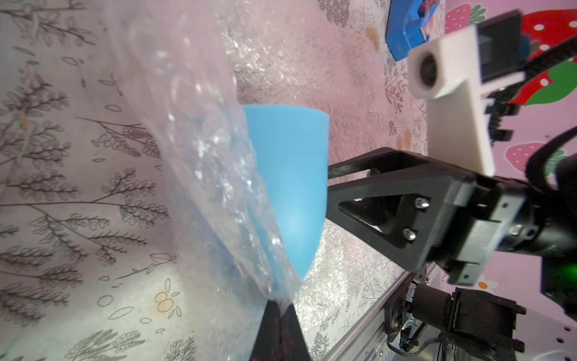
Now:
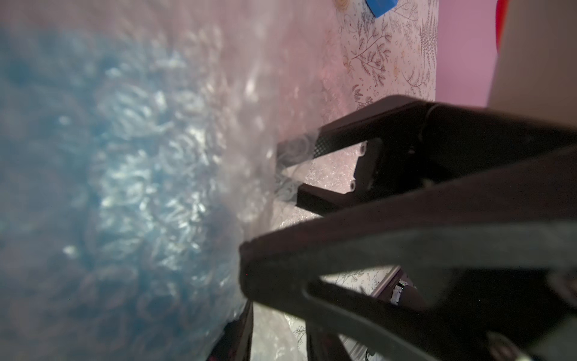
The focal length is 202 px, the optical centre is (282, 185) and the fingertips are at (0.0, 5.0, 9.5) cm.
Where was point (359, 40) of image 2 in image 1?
[385, 79]
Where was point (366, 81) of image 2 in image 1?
[389, 109]
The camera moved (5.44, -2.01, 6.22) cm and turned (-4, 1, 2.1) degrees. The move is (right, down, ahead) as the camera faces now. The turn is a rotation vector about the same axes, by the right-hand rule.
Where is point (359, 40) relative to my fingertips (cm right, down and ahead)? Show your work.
In image 1: (385, 79)
Lens distortion: small
With the camera's turn undone = (385, 79) rotated by (4, -1, -2.1) degrees = (380, 58)
Shift in x = 380 - 359 = 21 px
Pixels from centre = 380 - 282 = 98 px
Depth = (focal length × move right - pixels from centre × move ahead) / shift = (202 × 5.44 - 98 × 6.22) / 21 = (1098.88 - 609.56) / 21 = 489.32 / 21 = 23.3 cm
Right of the camera ≈ 8.9 cm
Down from the camera ≈ -15.6 cm
Offset = (right, down, depth) - fingertips = (8.9, -15.6, 23.3) - (0.0, 5.0, 9.5) = (8.9, -20.6, 13.8) cm
Would the fingertips close on that exact spot? no
